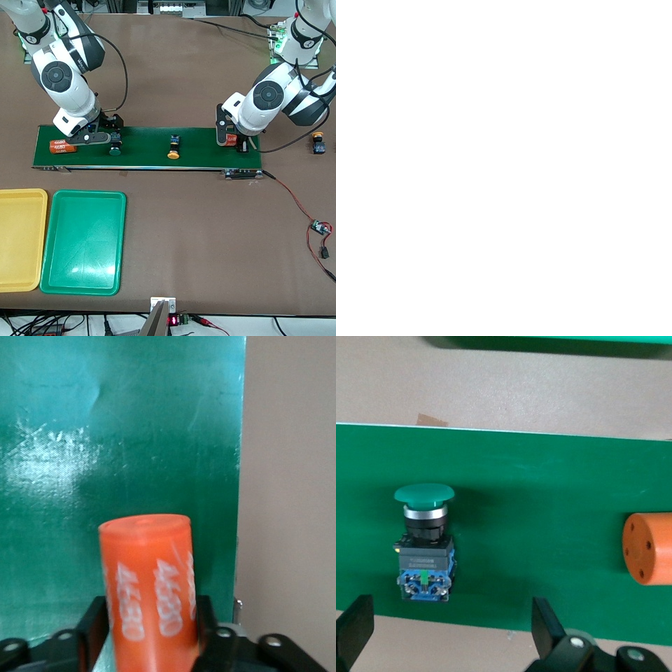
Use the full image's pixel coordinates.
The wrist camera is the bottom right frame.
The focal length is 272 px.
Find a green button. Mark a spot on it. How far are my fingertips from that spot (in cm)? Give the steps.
Where the fingertips would meet: at (455, 603), depth ≈ 16.4 cm
Green button: at (423, 542), depth ≈ 17.3 cm
Forward = object depth - fingertip depth = 17.3 - 16.4 = 0.9 cm
Right of the fingertips ≈ -2.1 cm
Down from the fingertips ≈ -3.6 cm
Straight-line distance = √(forward² + right² + down²) = √(0.9² + (-2.1)² + (-3.6)²) = 4.3 cm
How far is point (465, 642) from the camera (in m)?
0.30
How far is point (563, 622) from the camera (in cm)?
20.5
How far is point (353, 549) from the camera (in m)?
0.21
